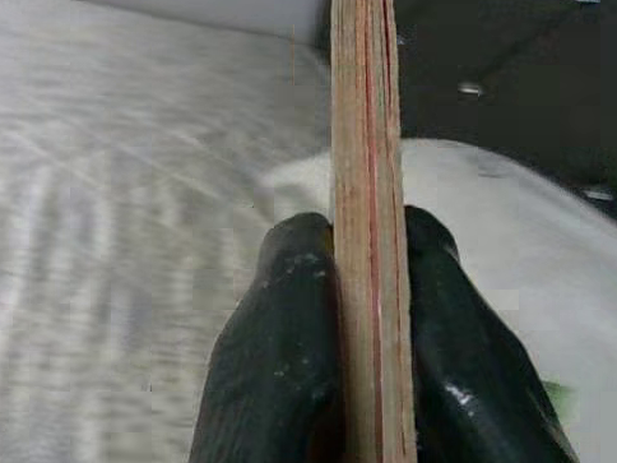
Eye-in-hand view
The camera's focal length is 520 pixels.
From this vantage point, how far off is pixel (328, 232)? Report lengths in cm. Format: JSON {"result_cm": 8.4}
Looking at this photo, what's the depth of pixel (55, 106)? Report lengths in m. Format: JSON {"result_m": 0.742}
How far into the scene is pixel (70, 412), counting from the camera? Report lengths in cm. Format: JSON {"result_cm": 39.1}
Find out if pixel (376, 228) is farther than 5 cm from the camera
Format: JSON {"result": true}
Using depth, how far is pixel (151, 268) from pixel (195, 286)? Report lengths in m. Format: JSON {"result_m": 0.049}
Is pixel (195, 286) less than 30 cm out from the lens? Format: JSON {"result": false}
